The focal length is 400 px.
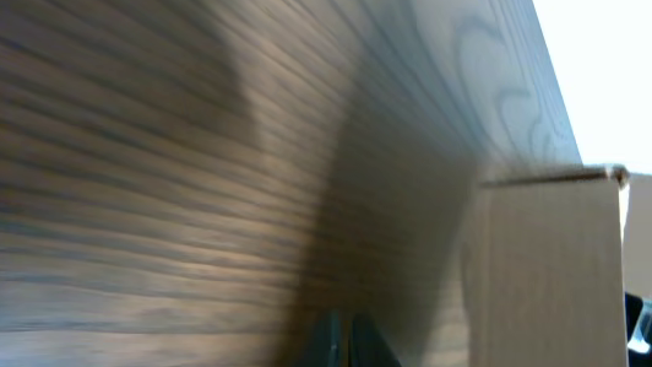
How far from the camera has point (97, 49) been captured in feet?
0.32

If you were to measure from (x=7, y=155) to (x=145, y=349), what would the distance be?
0.07 metres

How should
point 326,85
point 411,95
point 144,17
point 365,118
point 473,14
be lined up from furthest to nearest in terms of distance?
point 473,14 > point 411,95 > point 365,118 > point 326,85 > point 144,17

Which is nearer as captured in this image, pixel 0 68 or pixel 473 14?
pixel 0 68

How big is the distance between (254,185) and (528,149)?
0.42 m

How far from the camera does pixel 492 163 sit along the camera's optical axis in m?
0.36

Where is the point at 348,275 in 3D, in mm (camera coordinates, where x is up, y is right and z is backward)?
(-48, 12, -205)

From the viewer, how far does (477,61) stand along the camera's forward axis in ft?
0.96

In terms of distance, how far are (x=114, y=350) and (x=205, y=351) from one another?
0.110ft

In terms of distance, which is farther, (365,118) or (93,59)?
(365,118)

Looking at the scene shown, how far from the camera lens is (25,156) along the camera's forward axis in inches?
3.56

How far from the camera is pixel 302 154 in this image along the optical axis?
0.529 feet

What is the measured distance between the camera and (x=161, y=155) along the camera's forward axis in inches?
4.53

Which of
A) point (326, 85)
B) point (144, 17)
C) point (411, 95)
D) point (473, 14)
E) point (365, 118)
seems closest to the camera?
point (144, 17)

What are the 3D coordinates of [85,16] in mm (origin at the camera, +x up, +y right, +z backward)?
(39, -56, -95)

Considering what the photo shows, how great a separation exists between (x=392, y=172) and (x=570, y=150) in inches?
23.71

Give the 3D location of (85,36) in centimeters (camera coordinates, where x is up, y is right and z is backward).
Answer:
(3.5, -5.7, -9.5)

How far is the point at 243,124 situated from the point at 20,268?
0.07 m

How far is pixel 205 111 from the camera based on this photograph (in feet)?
0.41

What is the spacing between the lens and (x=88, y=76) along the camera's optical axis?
97mm

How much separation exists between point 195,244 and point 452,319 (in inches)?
11.62

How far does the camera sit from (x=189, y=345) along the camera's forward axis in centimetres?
13.5
